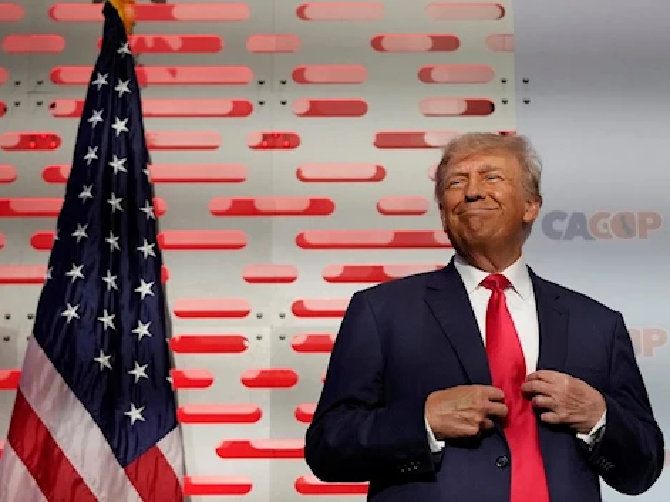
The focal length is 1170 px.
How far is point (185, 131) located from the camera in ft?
10.9

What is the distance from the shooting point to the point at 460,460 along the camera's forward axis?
2.15 metres

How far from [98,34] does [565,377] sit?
186 centimetres

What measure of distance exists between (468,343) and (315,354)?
1.01 m

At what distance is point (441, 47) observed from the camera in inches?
131

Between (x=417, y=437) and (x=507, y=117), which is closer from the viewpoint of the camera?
(x=417, y=437)

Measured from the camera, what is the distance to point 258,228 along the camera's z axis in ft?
10.7

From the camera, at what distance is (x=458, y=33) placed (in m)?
3.34

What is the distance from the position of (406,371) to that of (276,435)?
98 cm

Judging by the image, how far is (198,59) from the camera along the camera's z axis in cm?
335

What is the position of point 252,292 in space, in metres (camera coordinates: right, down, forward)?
(-0.23, 0.11, 3.23)

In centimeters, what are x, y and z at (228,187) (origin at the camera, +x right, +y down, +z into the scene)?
(-30, -18, 328)

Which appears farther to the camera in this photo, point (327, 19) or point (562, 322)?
point (327, 19)

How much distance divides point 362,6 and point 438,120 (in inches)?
15.9

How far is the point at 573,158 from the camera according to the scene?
328 centimetres

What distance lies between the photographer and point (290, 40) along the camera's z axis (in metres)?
3.35

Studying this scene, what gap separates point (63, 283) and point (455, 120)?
1167 millimetres

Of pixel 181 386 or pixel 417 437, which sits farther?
pixel 181 386

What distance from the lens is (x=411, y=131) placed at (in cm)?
329

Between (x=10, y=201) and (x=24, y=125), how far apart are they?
0.73 feet

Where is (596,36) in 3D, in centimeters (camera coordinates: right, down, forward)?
(75, -62, 335)
